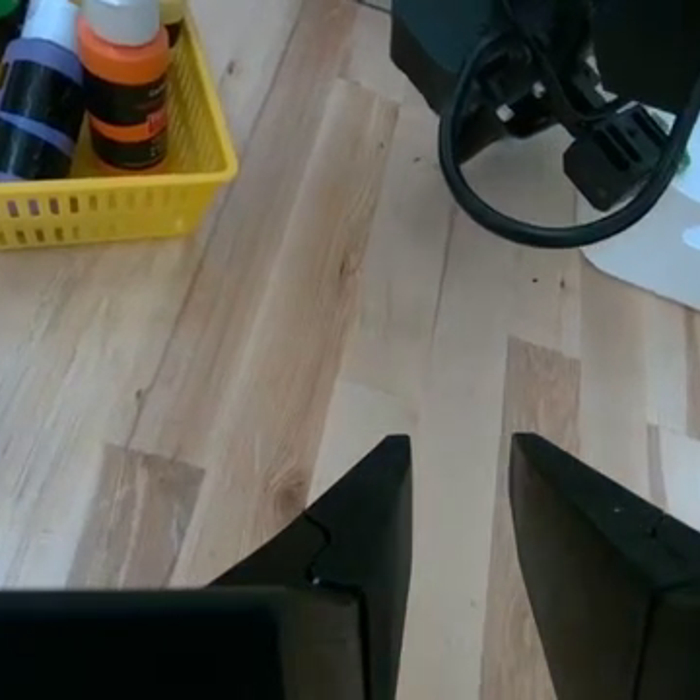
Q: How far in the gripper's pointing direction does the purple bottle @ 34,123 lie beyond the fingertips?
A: 17.4 centimeters
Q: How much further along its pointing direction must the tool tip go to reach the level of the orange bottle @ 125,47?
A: 16.9 centimeters
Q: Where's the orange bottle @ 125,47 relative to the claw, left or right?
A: Left
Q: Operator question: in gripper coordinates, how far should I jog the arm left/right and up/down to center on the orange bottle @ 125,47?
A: 12.1 centimeters left, 8.5 centimeters up
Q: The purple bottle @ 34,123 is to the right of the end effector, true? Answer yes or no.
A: No
